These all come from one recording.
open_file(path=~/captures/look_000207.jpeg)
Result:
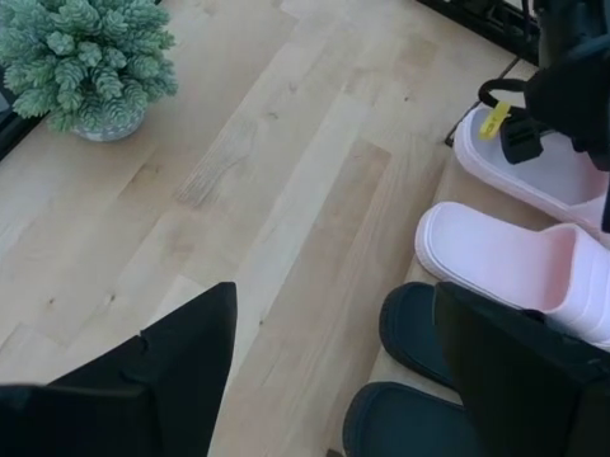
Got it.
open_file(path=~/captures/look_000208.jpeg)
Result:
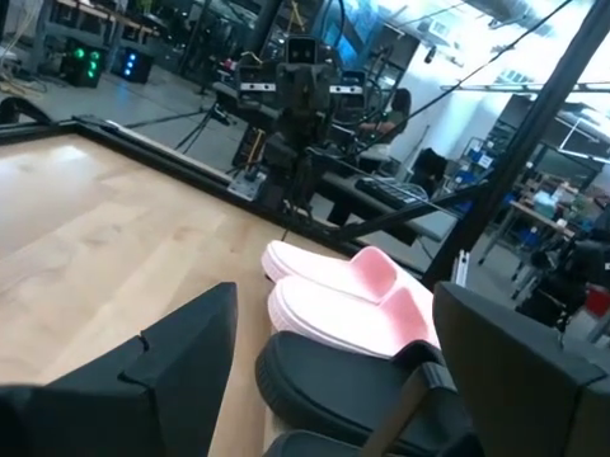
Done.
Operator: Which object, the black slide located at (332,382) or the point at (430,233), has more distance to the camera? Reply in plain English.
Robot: My answer is the point at (430,233).
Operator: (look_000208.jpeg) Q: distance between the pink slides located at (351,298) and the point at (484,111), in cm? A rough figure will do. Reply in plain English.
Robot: Close to 460 centimeters.
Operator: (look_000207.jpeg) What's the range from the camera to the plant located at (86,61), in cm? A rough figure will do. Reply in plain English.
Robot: The depth is 32 centimeters.
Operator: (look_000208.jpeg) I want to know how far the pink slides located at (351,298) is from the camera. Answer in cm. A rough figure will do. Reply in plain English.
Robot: Somewhere near 42 centimeters.
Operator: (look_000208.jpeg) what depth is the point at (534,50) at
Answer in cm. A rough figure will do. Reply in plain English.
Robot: Depth: 416 centimeters.
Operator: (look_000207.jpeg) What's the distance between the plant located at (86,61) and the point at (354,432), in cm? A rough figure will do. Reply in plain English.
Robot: I get 36 centimeters.
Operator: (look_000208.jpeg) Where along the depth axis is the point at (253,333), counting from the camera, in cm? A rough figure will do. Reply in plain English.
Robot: About 43 centimeters.
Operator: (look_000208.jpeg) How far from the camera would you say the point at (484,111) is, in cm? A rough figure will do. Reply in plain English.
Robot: It's 440 centimeters away.
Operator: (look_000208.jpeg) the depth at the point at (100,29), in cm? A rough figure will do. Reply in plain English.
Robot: Maybe 435 centimeters.
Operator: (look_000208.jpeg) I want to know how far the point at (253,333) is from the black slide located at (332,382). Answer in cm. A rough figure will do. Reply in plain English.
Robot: Approximately 17 centimeters.
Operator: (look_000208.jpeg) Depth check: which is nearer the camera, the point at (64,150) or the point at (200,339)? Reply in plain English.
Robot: The point at (200,339) is closest.
